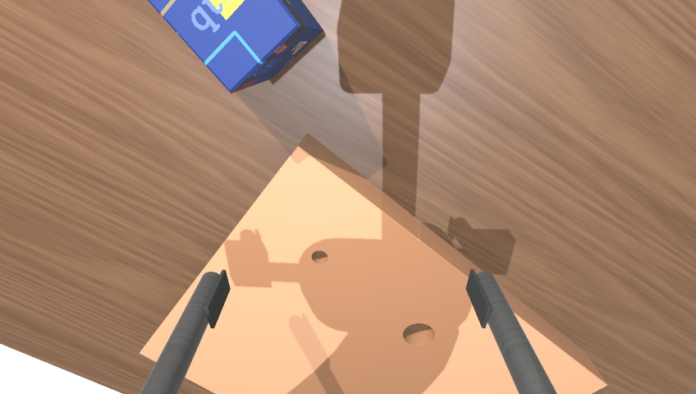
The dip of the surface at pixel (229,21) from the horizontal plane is 0 deg.
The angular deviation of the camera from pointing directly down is 26 deg.
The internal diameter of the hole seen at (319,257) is 8 millimeters.
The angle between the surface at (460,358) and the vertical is 90 deg.
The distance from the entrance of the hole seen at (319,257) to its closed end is 7 millimeters.
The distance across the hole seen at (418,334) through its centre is 16 millimeters.
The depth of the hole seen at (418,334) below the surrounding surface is 10 millimeters.
